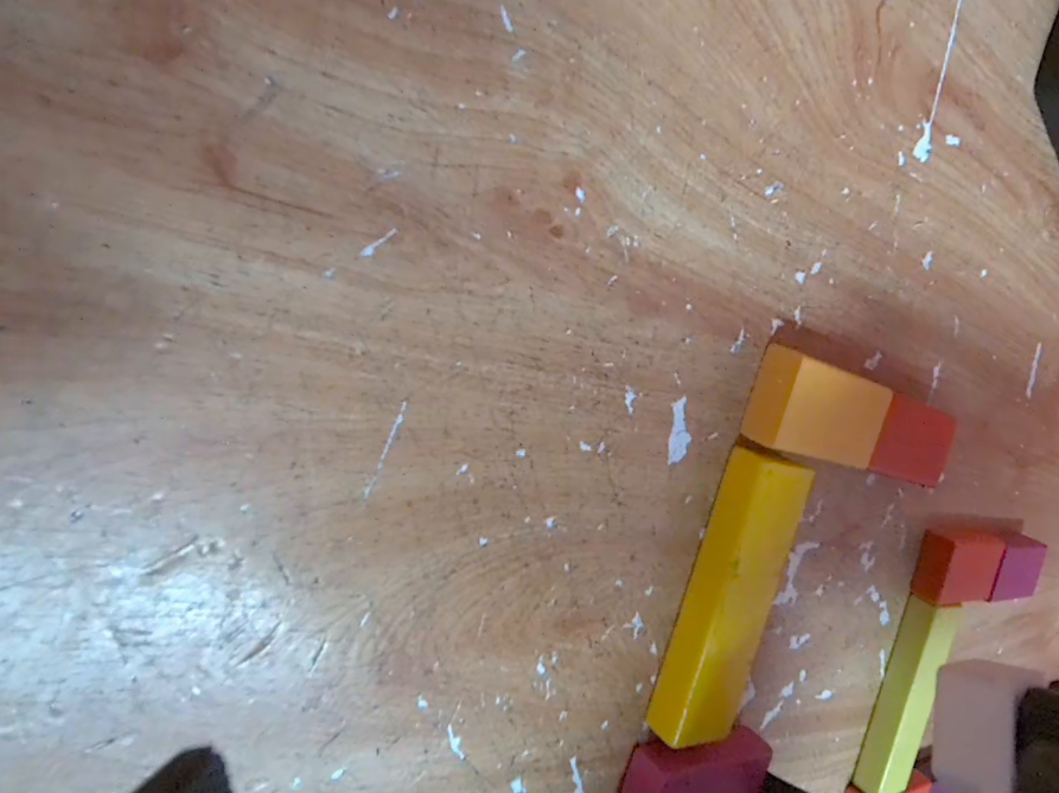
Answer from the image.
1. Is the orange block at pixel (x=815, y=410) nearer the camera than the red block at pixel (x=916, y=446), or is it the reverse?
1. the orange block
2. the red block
1. the orange block
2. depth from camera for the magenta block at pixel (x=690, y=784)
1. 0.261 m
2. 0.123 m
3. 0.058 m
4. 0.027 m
1. 0.261 m
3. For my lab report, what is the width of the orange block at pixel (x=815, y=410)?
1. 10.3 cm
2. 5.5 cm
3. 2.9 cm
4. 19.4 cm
3. 2.9 cm
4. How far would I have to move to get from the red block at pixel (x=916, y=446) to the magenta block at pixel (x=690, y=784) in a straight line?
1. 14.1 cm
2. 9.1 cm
1. 14.1 cm
